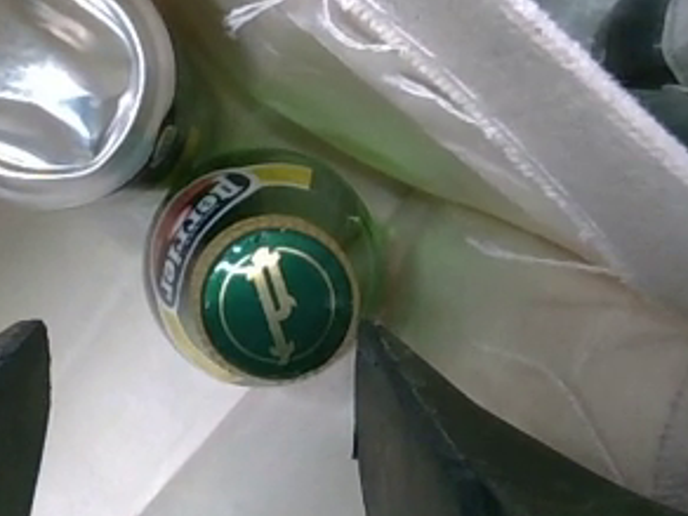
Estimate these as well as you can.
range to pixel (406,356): 5.0 in
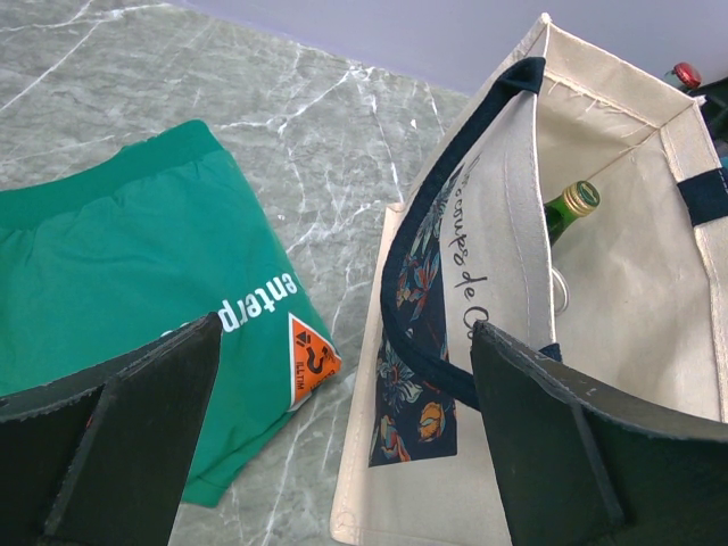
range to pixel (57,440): 2.8 in
